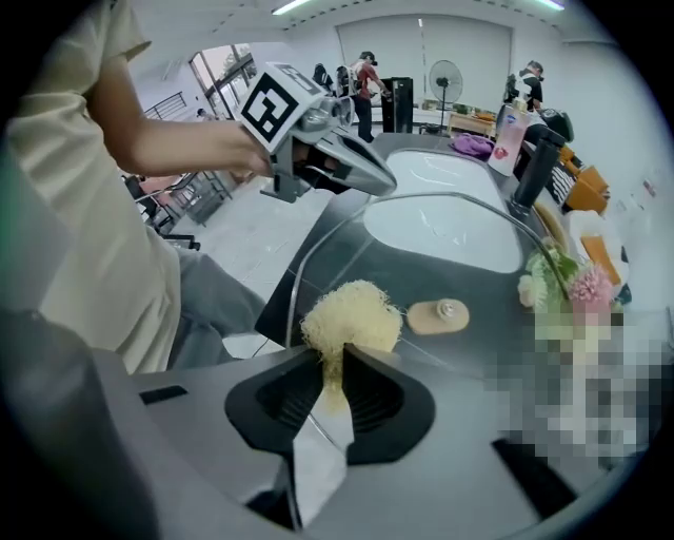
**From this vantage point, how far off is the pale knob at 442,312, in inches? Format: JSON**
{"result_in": 5.9}

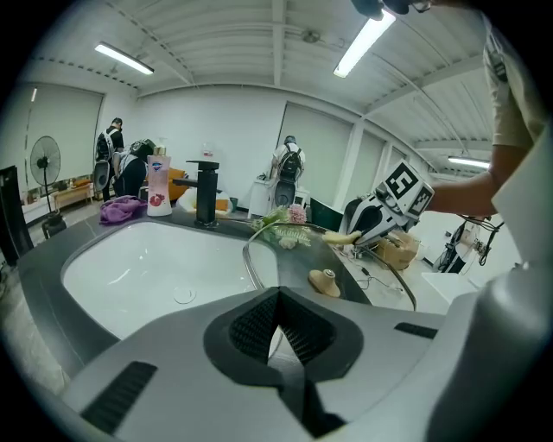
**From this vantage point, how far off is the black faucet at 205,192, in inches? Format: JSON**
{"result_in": 12.7}

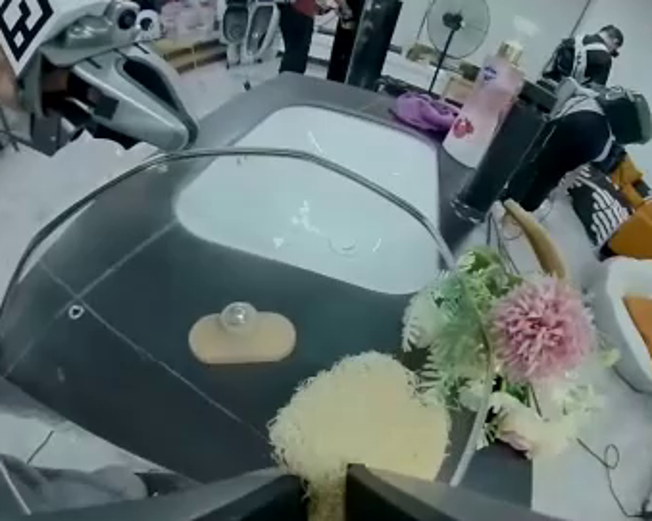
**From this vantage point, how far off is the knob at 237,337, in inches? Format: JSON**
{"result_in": 7.7}

